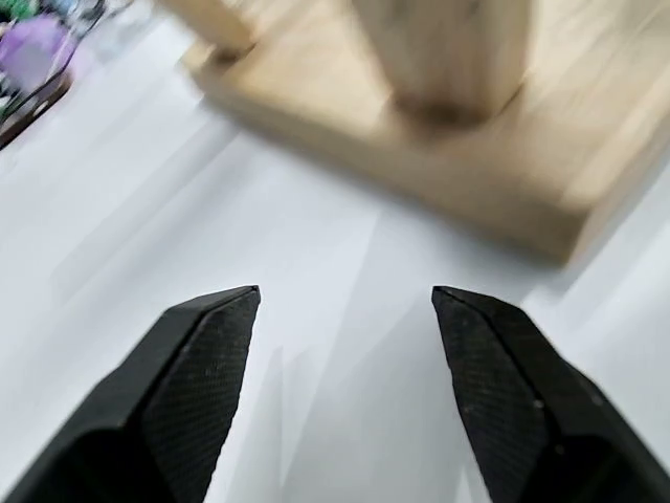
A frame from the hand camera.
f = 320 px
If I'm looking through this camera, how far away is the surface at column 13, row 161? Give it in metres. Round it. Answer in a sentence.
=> The depth of the surface at column 13, row 161 is 0.41 metres.
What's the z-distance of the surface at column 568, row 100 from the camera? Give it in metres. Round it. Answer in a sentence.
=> From the lens, the surface at column 568, row 100 is about 0.10 metres away.
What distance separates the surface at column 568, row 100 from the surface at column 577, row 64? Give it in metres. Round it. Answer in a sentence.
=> The distance of the surface at column 568, row 100 from the surface at column 577, row 64 is about 0.02 metres.
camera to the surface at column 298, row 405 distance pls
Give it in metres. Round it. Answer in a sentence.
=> In this image, the depth of the surface at column 298, row 405 is roughly 0.11 metres.
